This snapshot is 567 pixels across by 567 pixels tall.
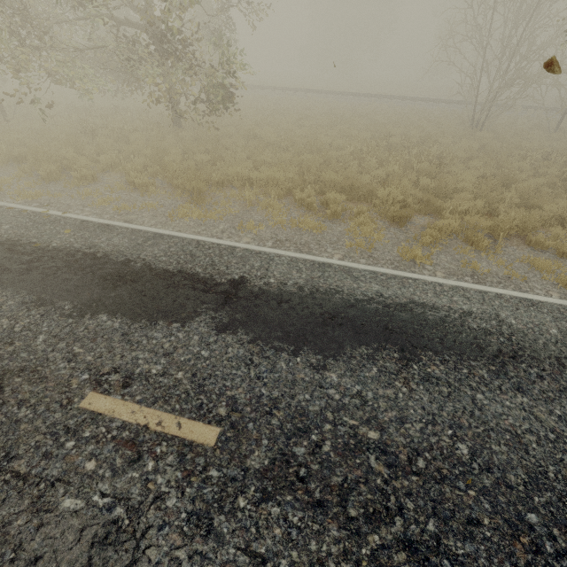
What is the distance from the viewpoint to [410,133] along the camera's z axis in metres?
16.0

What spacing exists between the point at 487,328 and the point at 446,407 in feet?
5.77

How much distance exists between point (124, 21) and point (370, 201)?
38.9 ft

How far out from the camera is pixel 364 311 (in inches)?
171

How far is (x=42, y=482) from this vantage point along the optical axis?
7.95 feet

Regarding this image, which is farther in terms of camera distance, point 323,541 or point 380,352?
point 380,352

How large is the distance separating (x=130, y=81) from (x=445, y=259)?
17.2 m

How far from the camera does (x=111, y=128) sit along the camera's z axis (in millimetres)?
11852

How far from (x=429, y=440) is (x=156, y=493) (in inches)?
102

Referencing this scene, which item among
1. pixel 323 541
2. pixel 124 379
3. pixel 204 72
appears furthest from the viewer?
pixel 204 72

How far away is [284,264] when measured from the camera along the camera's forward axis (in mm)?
5281

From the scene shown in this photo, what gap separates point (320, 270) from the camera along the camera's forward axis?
518 centimetres

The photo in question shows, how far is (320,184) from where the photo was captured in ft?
29.1

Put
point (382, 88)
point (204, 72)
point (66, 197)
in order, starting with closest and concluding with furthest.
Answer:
point (66, 197), point (204, 72), point (382, 88)

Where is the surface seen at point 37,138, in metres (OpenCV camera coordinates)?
(-9.96, -5.87, 11.48)

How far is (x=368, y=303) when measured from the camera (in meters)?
4.49

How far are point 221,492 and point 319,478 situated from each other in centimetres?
86

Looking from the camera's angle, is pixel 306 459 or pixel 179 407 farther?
pixel 179 407

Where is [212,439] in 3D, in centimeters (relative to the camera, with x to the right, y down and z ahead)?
(-69, 151, 274)

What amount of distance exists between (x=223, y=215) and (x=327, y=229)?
8.51 feet

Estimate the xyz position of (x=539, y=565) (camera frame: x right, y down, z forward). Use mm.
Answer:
(1949, 2152, 2162)

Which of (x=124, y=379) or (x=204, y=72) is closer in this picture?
(x=124, y=379)
